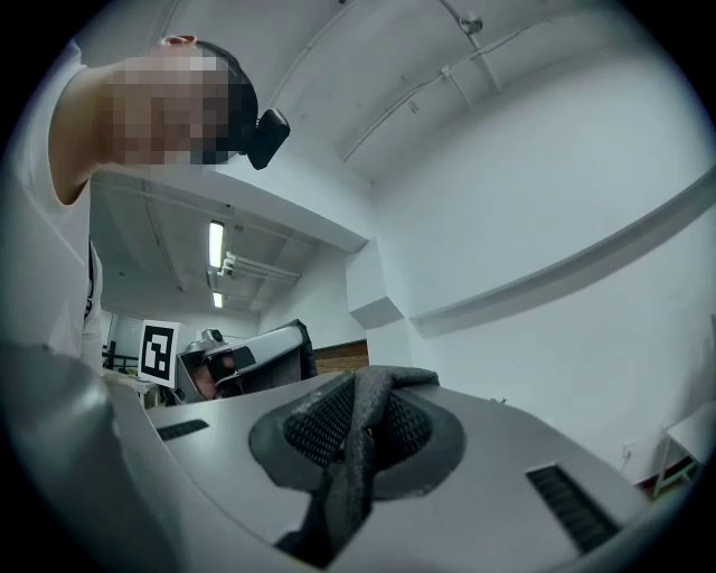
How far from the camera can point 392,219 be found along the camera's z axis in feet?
5.302

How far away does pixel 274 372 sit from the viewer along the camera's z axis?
0.522ft

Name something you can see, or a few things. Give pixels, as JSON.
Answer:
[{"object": "dark mesh-backed strap", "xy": [341, 482]}]

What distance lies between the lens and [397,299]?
4.084 ft

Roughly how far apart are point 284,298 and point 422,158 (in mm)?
3836

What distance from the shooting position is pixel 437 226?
121.2 cm

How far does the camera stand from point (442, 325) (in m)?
1.192

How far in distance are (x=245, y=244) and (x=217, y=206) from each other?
98.8 cm

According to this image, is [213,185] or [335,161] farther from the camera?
[335,161]

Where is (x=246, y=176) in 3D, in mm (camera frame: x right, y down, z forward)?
(-686, -693, 818)

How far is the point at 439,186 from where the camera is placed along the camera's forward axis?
1257mm

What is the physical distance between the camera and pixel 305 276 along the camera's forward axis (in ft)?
10.303

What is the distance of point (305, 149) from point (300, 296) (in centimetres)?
245.3

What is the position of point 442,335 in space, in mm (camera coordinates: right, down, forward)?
(641, 355, 1173)

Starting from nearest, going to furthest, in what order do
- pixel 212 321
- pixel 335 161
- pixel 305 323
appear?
pixel 335 161 < pixel 305 323 < pixel 212 321

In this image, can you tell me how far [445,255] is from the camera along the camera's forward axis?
3.685 feet

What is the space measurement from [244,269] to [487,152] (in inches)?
158.09

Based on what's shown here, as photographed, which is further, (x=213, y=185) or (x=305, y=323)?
(x=305, y=323)
